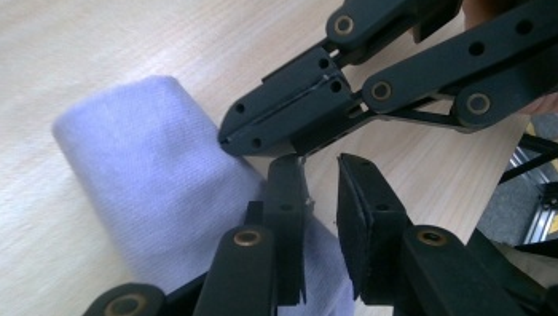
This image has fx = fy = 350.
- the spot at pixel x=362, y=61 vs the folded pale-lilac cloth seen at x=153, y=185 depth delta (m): 0.031
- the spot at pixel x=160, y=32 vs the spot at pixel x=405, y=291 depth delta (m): 0.066
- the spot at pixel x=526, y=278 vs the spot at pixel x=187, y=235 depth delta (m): 0.256
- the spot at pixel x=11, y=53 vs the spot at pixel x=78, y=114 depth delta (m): 0.029
